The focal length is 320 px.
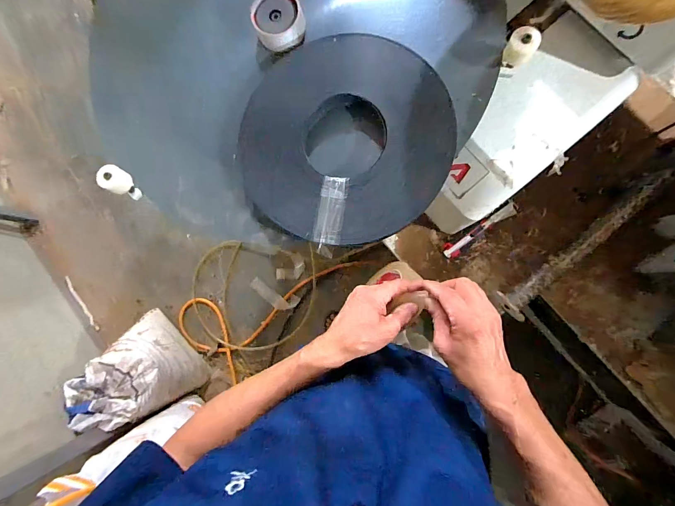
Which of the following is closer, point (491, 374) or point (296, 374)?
point (491, 374)

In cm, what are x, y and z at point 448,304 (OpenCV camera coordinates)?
(12.3, 5.8, 36.2)

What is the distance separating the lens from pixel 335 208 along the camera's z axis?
503 mm

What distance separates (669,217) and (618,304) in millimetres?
220

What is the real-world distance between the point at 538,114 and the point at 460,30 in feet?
0.62

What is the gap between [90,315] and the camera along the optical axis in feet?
5.16

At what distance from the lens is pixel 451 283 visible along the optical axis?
39.0cm

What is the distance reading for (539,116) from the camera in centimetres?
54.3

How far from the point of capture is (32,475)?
1011mm

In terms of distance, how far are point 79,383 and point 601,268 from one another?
5.798 feet

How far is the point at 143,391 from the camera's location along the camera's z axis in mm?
1282

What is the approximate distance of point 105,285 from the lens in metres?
1.67

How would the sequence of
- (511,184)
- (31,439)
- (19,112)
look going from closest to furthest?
(511,184), (31,439), (19,112)

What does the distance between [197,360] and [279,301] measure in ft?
1.47

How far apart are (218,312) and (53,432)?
2.415 ft

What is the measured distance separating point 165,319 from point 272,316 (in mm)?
470

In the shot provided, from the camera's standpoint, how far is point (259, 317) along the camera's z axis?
155.2 centimetres

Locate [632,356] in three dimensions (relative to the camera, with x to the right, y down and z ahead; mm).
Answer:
(681, 238, 748)

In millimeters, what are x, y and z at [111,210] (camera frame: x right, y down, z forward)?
(-1202, -228, 1720)

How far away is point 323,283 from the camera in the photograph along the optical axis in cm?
151.2

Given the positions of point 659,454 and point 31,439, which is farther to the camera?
point 31,439

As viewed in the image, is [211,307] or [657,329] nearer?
[657,329]

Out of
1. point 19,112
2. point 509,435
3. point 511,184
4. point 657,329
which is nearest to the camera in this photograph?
point 509,435
